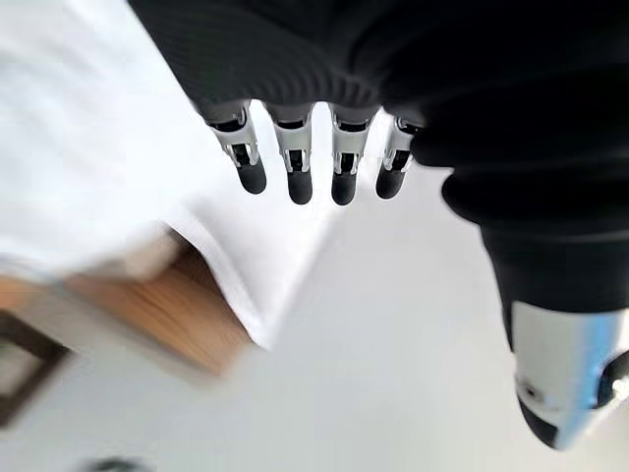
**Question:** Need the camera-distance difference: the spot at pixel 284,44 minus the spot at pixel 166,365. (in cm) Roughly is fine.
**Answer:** Approximately -54 centimeters

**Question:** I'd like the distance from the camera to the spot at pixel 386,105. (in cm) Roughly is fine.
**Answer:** Approximately 7 centimeters

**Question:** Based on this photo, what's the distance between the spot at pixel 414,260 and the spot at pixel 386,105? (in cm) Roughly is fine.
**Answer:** Approximately 88 centimeters

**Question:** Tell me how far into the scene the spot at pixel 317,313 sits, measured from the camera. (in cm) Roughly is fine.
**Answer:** Approximately 76 centimeters

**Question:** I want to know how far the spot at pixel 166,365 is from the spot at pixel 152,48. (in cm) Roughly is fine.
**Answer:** Approximately 54 centimeters

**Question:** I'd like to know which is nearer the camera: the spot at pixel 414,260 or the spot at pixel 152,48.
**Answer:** The spot at pixel 152,48

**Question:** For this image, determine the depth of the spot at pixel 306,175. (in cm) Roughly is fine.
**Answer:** Approximately 19 centimeters

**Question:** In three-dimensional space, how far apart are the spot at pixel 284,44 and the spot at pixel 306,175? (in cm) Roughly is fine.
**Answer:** Approximately 12 centimeters

